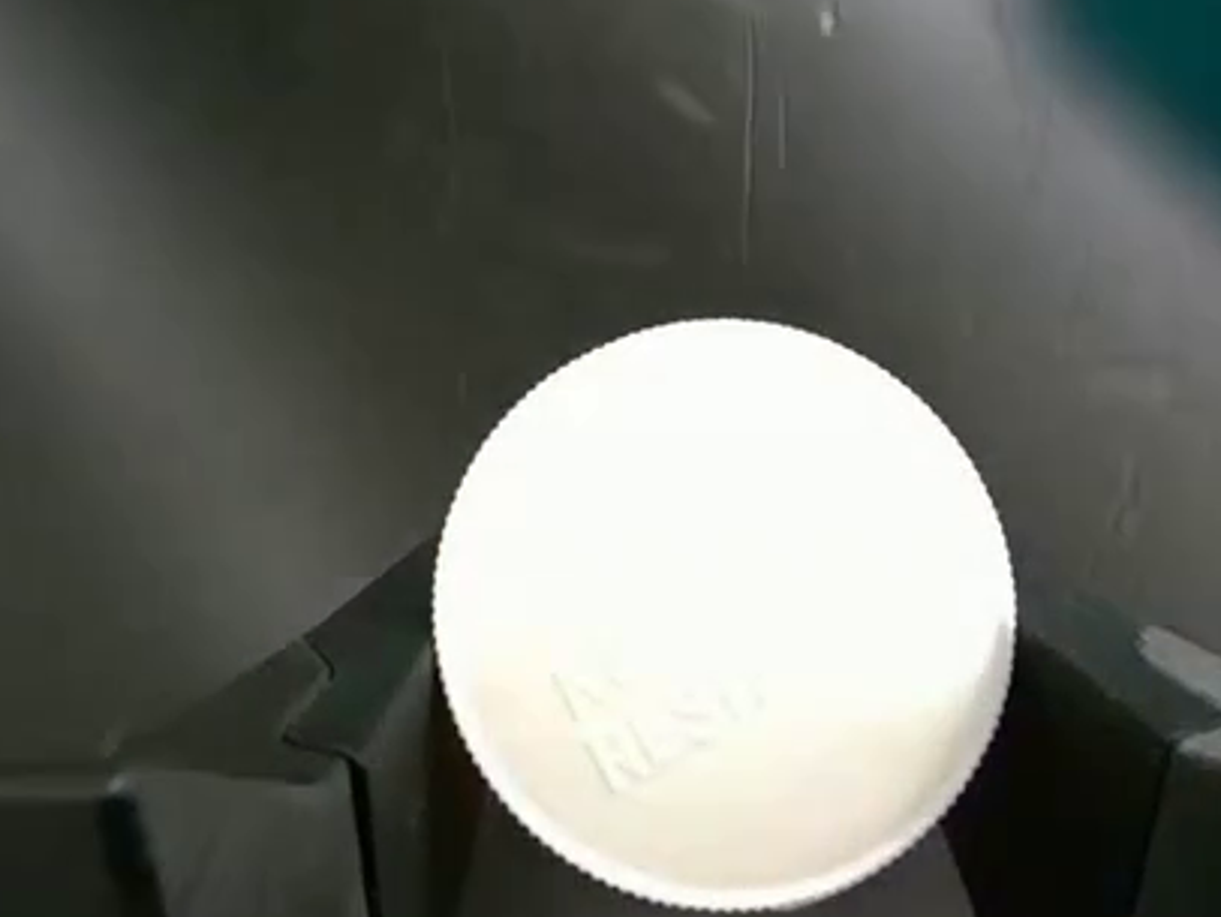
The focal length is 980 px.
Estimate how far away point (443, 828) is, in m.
0.074
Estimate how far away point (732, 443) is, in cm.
7.6
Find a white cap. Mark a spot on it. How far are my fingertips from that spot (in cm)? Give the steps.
Where the fingertips would meet: at (712, 556), depth ≈ 10.9 cm
White cap: at (563, 759), depth ≈ 7.0 cm
Forward = object depth − fingertip depth = 7.0 − 10.9 = -3.9 cm
Right of the fingertips ≈ -1.4 cm
Down from the fingertips ≈ 0.8 cm
Distance = √(forward² + right² + down²) = √((-3.9)² + (-1.4)² + 0.8²) = 4.2 cm
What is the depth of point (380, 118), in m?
0.198
